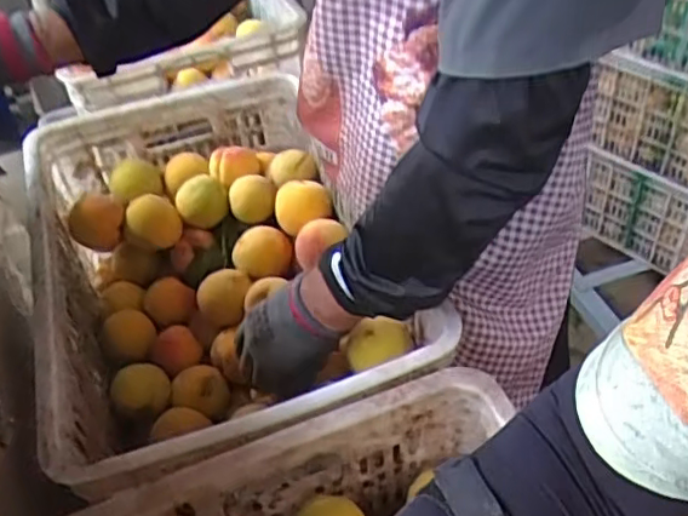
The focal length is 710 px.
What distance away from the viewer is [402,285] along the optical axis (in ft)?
1.862

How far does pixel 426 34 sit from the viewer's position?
0.548 metres

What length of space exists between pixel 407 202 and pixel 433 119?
0.065 meters

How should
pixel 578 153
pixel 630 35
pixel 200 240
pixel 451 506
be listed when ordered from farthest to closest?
pixel 200 240 > pixel 578 153 > pixel 630 35 > pixel 451 506

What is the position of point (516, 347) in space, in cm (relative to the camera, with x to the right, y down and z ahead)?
(16.8, 8.7, 68.2)

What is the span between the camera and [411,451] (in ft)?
2.027

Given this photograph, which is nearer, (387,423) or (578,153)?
(387,423)

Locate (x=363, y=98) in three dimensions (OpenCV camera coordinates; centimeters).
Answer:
(1.7, -13.7, 60.9)

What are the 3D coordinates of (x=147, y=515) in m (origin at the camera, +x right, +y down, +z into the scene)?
(-0.142, 0.186, 0.518)

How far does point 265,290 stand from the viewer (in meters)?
0.804

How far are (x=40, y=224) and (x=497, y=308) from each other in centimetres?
46.5

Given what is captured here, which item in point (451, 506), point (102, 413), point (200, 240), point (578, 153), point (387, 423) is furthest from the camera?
point (200, 240)

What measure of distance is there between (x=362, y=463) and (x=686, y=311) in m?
0.362

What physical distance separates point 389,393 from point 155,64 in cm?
64.3

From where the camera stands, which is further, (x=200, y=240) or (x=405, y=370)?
(x=200, y=240)

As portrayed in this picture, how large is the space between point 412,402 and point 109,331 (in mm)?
445

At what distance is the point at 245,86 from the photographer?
1014mm

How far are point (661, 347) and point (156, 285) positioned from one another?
0.693 meters

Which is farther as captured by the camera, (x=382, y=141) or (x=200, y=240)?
(x=200, y=240)

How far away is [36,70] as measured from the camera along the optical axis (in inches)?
24.06

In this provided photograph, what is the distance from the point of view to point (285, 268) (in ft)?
2.931

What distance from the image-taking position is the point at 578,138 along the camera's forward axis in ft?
2.015

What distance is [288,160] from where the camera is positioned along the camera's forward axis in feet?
3.215
